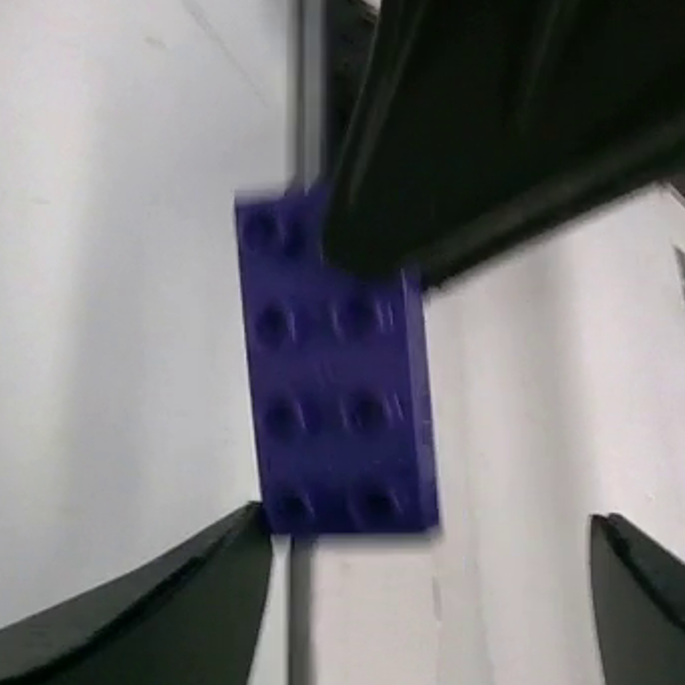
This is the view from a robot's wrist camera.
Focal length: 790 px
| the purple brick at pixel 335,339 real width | 0.031 m |
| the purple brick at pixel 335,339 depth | 0.132 m |
